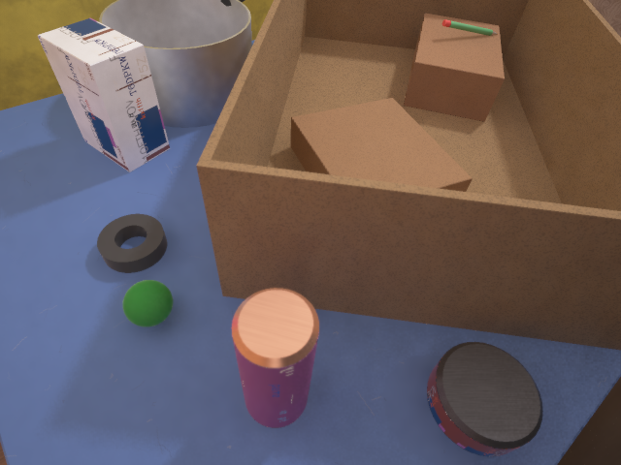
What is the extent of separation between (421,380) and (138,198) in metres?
0.373

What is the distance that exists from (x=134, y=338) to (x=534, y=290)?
1.158ft

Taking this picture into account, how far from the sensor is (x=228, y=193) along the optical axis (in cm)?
28.8

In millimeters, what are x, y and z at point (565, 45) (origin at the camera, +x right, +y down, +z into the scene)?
(355, -261, 557)

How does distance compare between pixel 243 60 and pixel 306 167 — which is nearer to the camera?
pixel 306 167

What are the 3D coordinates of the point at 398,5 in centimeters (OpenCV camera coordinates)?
(15.8, -41.0, 72.0)

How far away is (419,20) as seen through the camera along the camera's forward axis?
735 mm

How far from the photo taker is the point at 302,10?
684mm

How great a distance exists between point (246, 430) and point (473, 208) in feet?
0.803

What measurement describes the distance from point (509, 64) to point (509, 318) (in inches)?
22.14

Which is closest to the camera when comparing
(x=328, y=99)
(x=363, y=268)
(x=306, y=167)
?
(x=363, y=268)

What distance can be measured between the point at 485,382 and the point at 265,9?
2.742 feet

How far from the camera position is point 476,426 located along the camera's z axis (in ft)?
0.992

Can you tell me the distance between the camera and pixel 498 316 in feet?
1.212

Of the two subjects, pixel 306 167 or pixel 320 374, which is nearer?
pixel 320 374

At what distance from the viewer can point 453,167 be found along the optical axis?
474mm

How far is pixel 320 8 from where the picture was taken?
739 mm

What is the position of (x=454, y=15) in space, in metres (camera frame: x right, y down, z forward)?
(0.260, -0.393, 0.721)

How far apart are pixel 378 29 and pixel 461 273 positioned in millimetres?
598

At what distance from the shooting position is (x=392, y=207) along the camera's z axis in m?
0.280

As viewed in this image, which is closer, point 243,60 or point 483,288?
point 483,288

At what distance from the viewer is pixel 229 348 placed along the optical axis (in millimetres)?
366

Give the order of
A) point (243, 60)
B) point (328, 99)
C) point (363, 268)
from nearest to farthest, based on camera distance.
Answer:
point (363, 268) → point (243, 60) → point (328, 99)
